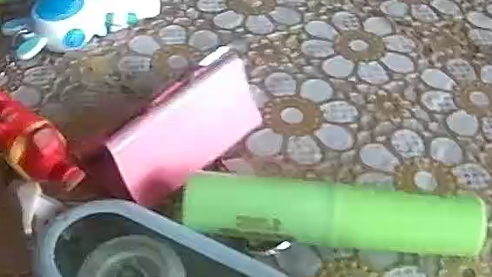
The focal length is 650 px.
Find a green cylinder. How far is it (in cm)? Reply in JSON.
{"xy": [311, 212], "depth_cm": 16.4}
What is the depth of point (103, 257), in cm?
16.1
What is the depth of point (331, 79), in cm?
22.4
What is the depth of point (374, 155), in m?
0.200
